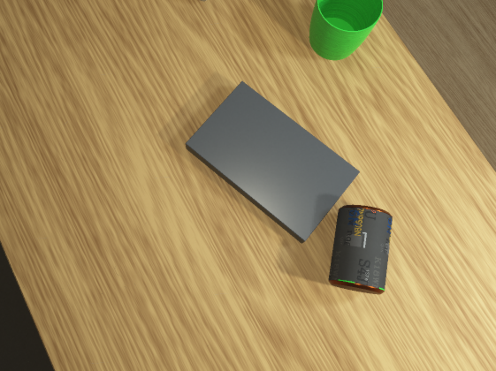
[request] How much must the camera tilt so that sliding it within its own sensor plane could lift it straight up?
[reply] 77°.
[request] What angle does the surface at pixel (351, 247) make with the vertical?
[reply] 56°.
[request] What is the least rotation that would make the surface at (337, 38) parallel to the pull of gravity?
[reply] 1°.
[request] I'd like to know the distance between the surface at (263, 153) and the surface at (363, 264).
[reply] 210 mm.
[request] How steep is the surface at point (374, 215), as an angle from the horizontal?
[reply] 4°.
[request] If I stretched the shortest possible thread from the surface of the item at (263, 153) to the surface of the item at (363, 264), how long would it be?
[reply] 9 mm.
